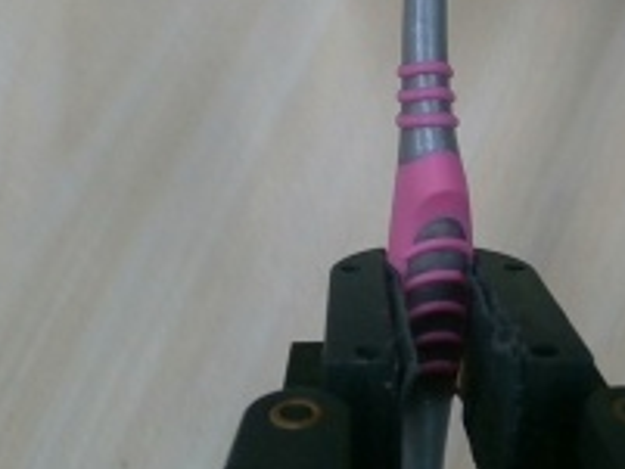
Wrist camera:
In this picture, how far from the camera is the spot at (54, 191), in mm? 198 millimeters
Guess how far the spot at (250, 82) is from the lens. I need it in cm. 19.3 centimeters
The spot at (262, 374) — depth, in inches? 6.9 inches
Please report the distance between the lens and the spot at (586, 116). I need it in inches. 6.8 inches
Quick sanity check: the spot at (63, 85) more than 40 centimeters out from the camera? no
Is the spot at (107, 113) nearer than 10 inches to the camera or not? yes
